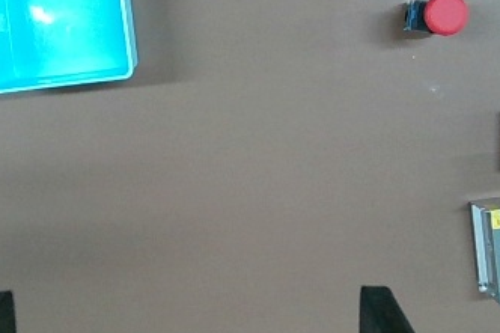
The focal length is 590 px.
Prompt: Operator question: is the red button at pixel (445, 11) to the gripper's left in this view? Answer yes or no.
Response: no

Prompt: In the camera on the hand, the red button at pixel (445, 11) is how much up or down from the gripper center line?
Response: up 3.7 inches

Prompt: Still short of the red button at pixel (445, 11) after the jaws advance 20 inches straight ahead? Answer yes or no.
Response: no

